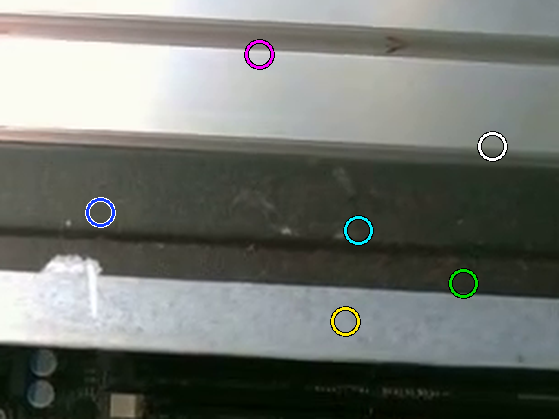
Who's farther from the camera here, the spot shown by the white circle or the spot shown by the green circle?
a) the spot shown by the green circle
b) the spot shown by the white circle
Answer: b
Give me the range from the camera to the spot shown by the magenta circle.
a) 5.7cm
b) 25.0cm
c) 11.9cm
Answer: b
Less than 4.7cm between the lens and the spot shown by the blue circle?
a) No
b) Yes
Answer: a
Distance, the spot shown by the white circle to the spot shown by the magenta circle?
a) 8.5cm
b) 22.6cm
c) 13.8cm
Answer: a
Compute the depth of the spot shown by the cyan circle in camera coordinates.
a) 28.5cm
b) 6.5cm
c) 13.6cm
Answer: b
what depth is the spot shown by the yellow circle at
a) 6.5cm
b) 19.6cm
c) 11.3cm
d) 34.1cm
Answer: a
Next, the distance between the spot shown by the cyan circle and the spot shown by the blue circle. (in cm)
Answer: 2.3cm
